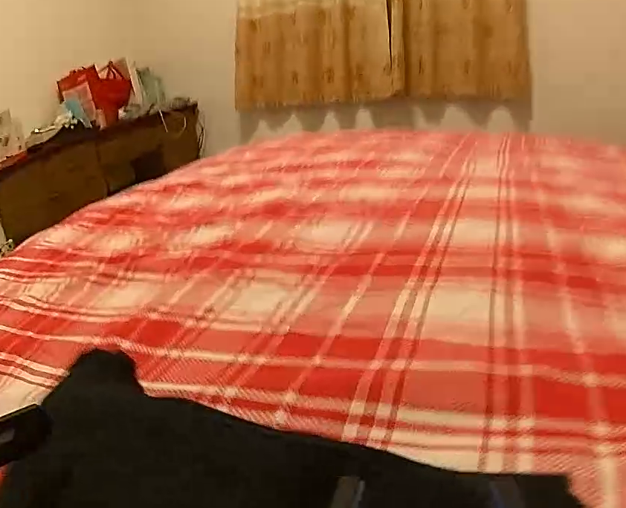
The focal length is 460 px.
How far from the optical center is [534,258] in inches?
15.38

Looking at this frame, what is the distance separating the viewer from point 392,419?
21.7cm

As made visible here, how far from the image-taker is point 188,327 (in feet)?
1.162

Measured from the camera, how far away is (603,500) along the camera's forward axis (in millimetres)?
143

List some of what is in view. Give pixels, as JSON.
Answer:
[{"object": "pants", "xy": [180, 491]}]

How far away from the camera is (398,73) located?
2150mm

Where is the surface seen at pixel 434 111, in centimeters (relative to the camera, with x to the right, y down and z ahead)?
(58.4, -76.7, 225.2)

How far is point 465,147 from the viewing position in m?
1.073

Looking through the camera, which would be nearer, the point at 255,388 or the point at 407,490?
the point at 407,490

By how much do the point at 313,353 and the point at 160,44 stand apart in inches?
118.44

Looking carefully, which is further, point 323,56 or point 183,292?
point 323,56

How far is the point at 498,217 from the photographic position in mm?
507

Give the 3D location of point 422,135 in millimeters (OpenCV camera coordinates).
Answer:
(306, -363, 1312)

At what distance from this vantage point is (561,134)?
2.021 m

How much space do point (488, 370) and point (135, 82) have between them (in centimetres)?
291.8

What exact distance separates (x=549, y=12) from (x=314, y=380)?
2.316 meters

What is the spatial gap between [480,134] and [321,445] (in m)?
1.355

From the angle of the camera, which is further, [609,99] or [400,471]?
[609,99]
